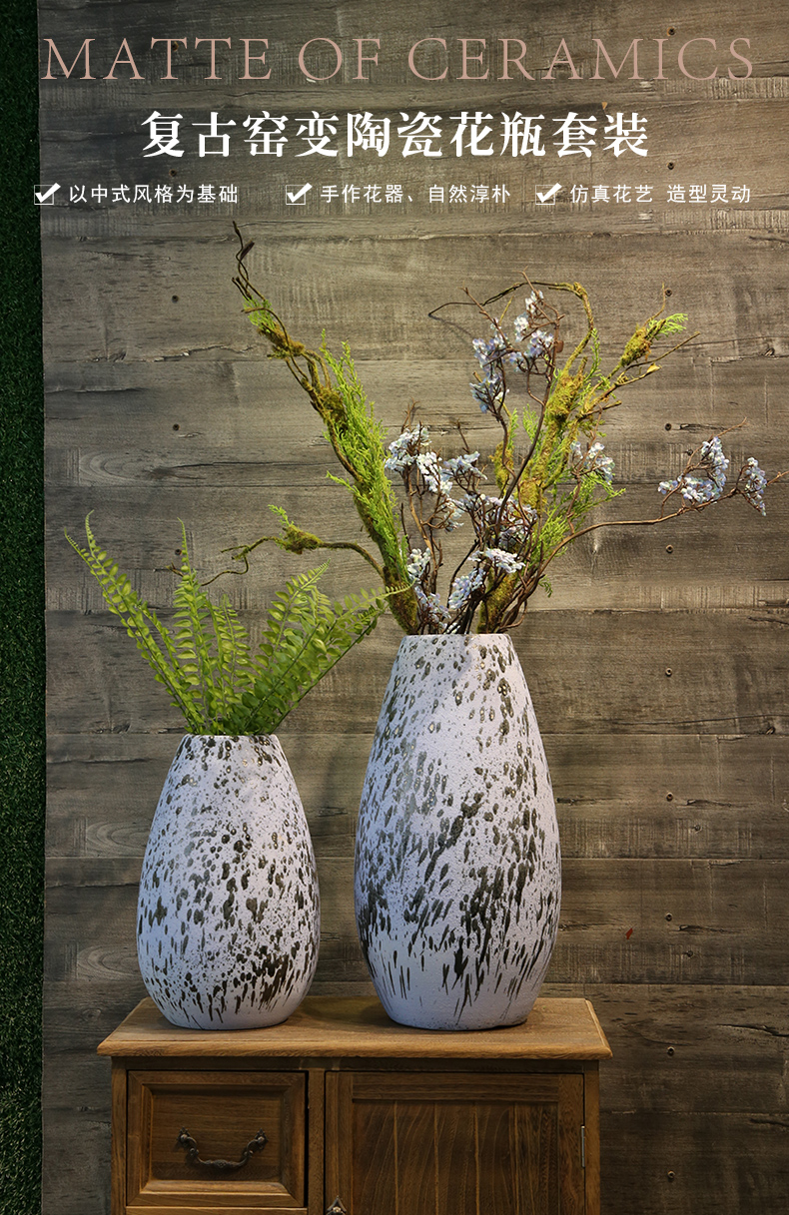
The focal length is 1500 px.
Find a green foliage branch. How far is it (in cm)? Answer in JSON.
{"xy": [347, 443], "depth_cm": 166.2}
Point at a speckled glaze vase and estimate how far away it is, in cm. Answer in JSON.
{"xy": [457, 839], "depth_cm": 155.1}
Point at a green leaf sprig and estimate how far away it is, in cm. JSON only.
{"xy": [227, 649], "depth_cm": 168.1}
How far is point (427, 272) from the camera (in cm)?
189.4
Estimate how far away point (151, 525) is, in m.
1.905
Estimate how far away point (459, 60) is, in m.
1.896
